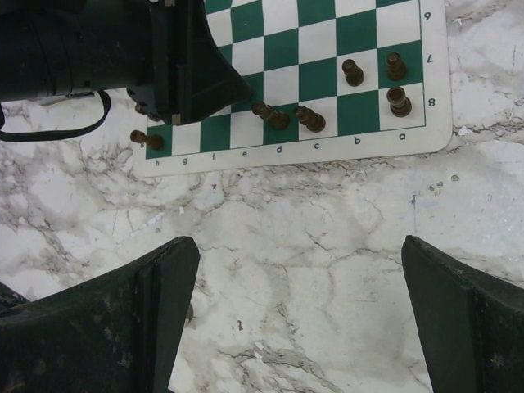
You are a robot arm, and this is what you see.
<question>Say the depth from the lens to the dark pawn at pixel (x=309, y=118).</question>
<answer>11.6 inches</answer>
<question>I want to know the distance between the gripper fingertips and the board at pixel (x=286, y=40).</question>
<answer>10.1 inches</answer>
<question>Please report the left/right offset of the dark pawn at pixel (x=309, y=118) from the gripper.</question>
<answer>right 0.2 inches</answer>
